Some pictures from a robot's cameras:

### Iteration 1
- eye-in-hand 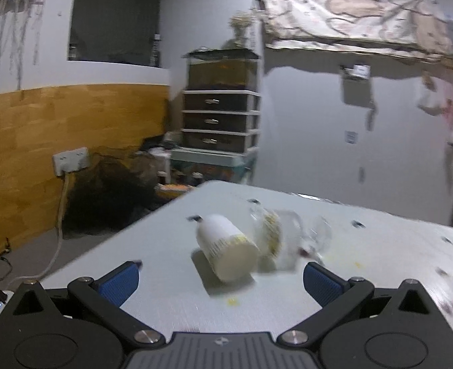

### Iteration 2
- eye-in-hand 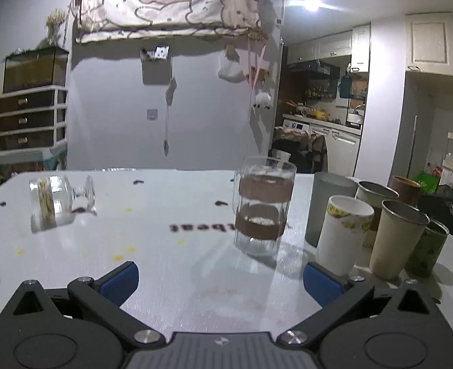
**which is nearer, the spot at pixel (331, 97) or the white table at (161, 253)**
The white table at (161, 253)

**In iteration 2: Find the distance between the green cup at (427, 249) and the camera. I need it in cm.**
About 28.2 cm

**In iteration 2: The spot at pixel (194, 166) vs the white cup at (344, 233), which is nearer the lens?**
The white cup at (344, 233)

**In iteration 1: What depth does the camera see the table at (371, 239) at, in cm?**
About 41.6 cm

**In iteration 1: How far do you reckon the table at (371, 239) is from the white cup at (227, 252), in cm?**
About 31.0 cm

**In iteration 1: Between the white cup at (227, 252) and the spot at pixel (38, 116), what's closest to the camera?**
The white cup at (227, 252)

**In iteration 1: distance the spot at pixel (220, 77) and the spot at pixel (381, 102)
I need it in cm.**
About 73.0 cm

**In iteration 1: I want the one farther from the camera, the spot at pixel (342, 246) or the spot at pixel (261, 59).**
The spot at pixel (261, 59)

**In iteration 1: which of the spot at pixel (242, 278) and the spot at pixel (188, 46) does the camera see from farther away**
The spot at pixel (188, 46)

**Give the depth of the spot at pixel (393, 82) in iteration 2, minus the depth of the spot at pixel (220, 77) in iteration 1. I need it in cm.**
43.6 cm

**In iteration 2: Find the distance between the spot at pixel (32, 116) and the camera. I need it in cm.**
About 80.3 cm

